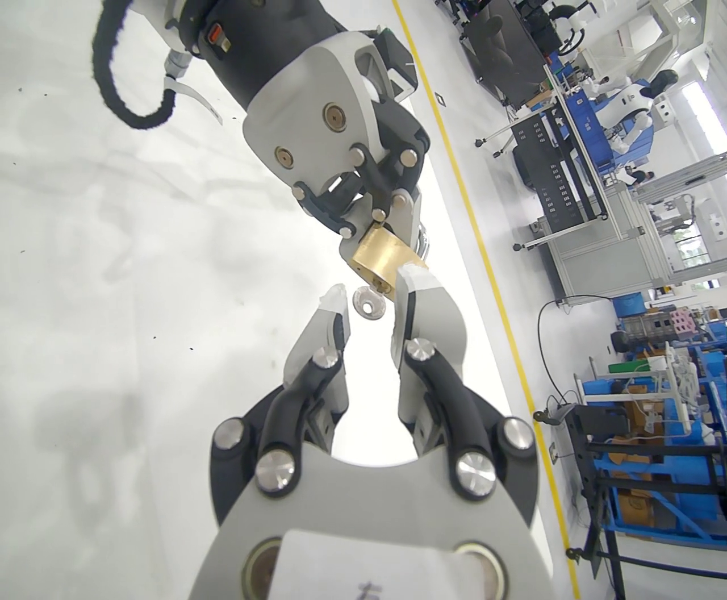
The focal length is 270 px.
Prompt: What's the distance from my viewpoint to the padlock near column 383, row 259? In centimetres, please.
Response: approximately 15.7 cm

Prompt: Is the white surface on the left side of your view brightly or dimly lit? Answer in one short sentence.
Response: The white surface is brightly lit.

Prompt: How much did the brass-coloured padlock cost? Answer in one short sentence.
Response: I can't tell the padlock's price from the photo.

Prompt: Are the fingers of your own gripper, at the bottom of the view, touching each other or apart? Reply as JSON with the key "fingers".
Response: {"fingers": "apart"}

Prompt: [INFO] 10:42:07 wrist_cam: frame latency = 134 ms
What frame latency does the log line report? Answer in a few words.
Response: 134 ms

